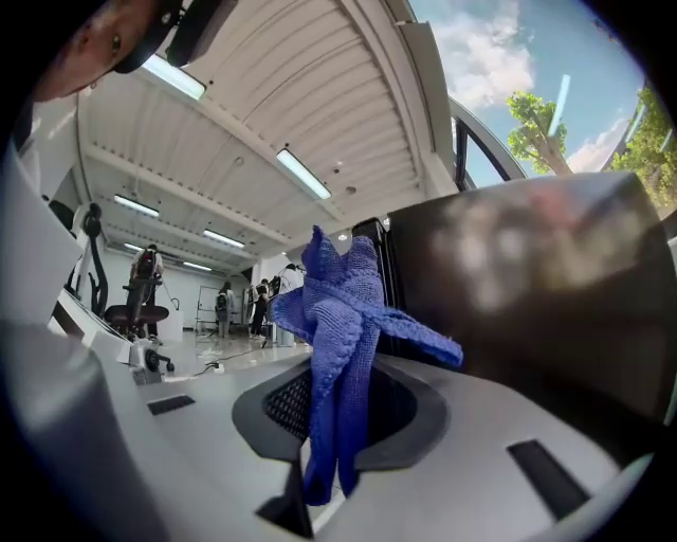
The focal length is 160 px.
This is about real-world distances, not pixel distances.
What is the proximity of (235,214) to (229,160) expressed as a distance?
1.50 metres

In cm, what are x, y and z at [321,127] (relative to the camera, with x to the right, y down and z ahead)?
(-32.4, -206.9, 184.0)

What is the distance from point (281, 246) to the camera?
487.3cm

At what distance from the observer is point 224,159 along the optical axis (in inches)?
78.14

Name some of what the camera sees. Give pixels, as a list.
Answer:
- cloth (339, 350)
- fridge (540, 308)

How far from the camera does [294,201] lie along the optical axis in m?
3.27

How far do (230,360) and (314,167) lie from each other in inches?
124.19

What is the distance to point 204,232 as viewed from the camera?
10.766 ft

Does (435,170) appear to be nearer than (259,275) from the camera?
Yes

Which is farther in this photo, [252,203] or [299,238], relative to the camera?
[299,238]

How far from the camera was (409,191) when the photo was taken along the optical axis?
311.7 centimetres

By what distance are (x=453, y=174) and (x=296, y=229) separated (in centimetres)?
377.8

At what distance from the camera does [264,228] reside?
4.00 m

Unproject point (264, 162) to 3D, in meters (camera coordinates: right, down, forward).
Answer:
(-1.327, -1.836, 2.242)

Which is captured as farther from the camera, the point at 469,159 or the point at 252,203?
the point at 252,203

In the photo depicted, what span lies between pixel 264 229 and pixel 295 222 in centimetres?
88.2

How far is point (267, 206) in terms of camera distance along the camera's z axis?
10.902 feet

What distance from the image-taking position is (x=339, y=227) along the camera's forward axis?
3934 mm
